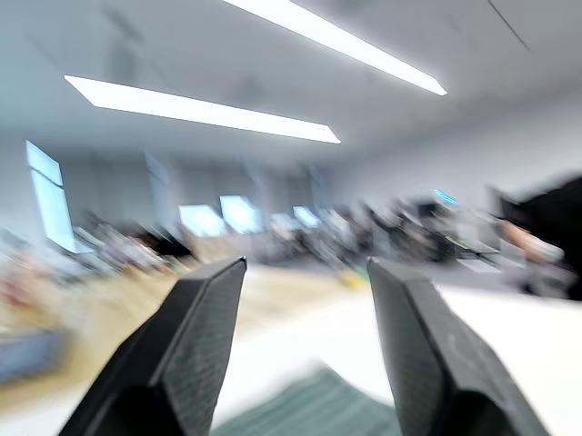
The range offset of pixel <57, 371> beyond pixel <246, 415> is 110 millimetres.
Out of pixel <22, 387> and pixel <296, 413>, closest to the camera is pixel <296, 413>.
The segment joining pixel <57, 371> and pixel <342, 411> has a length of 416 millimetres.
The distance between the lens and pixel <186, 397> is 61 millimetres.
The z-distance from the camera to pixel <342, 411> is 282 millimetres.
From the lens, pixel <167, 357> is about 57 millimetres away.
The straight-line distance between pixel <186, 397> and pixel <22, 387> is 489 millimetres.
